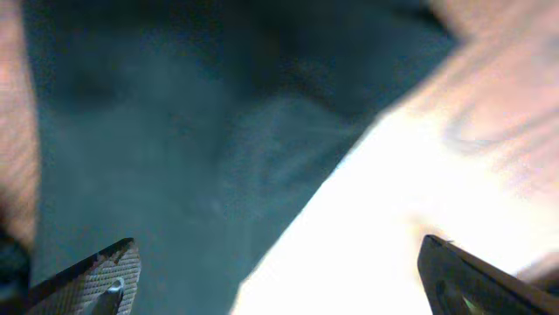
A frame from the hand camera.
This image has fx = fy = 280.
Input: Which vertical way does the arm shift, in its camera's picture, to aim straight at the black fabric seen at (175,131)?
(A) down (B) up
Output: B
Input: how much do we shift the wrist sideways to center the fingers on the black fabric seen at (175,131)
(A) right 0.057 m (B) left 0.057 m
Output: B
Input: How far past the fingertips, in the pointing direction, is the black fabric seen at (175,131)?
(A) 0.114 m (B) 0.077 m
Output: B
